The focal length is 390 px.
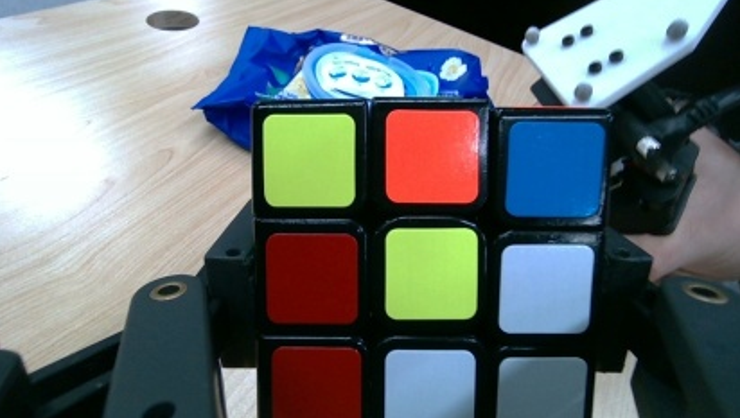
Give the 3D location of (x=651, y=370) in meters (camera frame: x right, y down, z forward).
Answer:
(0.049, 0.028, 0.068)

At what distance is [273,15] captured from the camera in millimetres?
437

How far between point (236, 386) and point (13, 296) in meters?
0.115

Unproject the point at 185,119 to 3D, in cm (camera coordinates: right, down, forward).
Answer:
(-13.7, -6.7, 28.8)

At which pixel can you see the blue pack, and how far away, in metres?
[345, 76], 0.291 metres

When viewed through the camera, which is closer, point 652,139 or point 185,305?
point 185,305

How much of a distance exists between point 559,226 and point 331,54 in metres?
0.273

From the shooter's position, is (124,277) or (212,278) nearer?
(212,278)

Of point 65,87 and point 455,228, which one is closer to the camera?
point 455,228

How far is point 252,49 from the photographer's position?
1.017ft

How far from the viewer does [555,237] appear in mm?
68

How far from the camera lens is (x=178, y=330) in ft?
0.203

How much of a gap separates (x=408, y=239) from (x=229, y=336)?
0.041 meters

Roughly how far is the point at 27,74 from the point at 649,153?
0.407 metres

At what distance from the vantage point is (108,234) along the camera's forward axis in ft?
0.694

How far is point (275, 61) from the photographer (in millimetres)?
313

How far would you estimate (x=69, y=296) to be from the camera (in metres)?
0.184

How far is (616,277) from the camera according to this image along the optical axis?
73 mm
